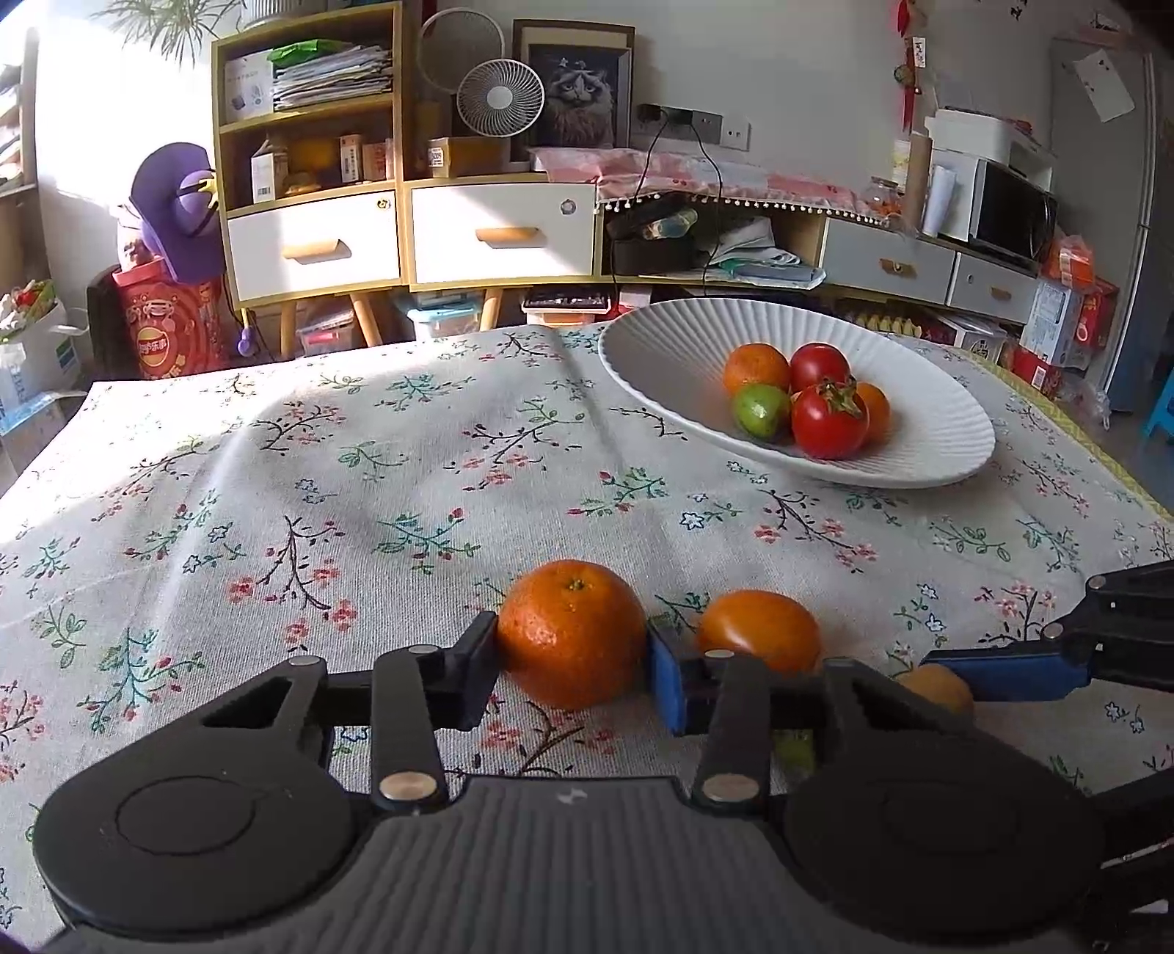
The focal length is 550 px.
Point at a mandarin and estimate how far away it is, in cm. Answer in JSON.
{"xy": [571, 630], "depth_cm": 12.7}
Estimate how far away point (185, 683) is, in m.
0.139
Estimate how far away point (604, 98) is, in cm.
103.5
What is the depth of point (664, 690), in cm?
11.4
